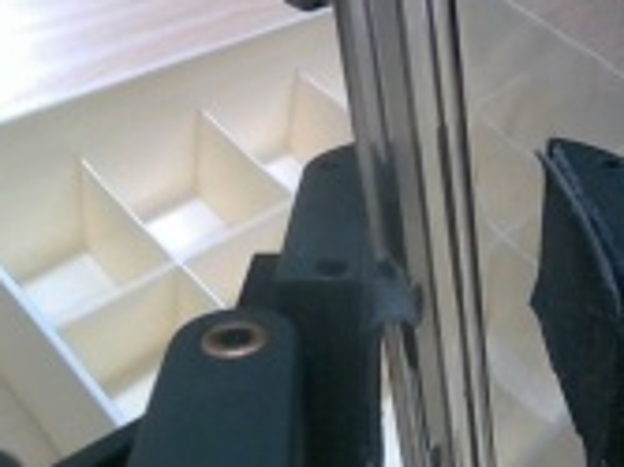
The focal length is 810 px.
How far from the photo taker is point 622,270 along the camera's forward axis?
0.071 meters

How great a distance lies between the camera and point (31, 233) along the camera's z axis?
0.318 metres

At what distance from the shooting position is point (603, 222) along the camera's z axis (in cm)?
7.8

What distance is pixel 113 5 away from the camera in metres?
0.470

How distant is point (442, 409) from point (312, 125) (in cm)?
30.7

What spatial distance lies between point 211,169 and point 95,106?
2.63 inches

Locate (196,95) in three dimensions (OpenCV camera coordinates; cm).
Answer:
(-4.7, -5.8, 33.8)

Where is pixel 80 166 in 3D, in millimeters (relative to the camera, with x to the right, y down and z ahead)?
(-87, -26, 313)

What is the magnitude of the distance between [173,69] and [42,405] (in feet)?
0.434

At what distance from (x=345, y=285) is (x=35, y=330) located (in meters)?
0.182

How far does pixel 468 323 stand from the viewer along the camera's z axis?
0.271 feet

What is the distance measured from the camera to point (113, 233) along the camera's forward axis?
315 millimetres

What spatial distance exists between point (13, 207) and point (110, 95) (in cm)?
5.3

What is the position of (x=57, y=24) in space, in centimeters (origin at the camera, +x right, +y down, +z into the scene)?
(-13.9, -11.6, 44.9)

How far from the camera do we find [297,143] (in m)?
0.396

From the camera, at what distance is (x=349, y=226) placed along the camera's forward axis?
0.276ft

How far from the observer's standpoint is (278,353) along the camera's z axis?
0.068m
